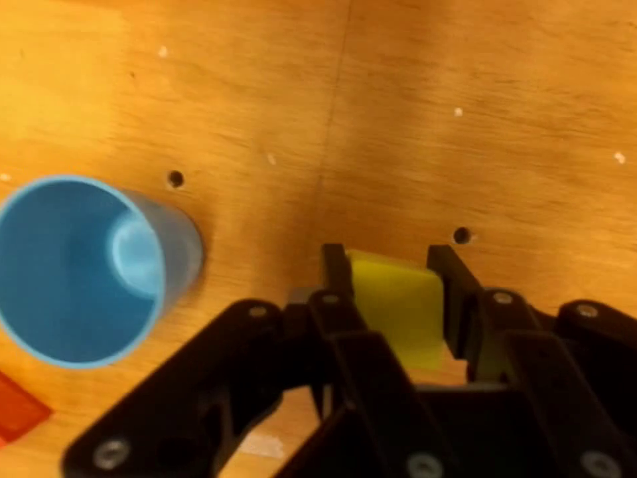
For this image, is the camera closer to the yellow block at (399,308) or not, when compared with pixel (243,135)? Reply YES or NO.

YES

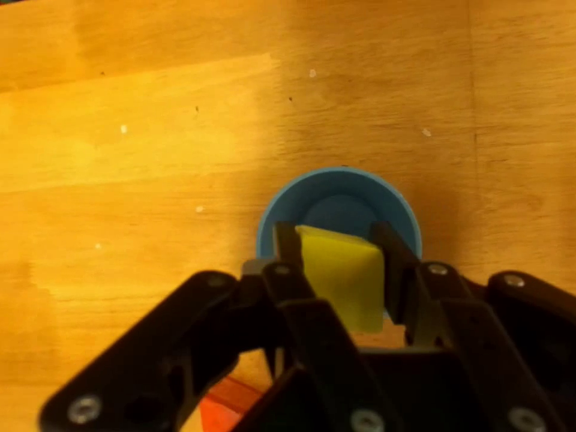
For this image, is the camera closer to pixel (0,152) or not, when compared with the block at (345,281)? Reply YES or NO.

NO

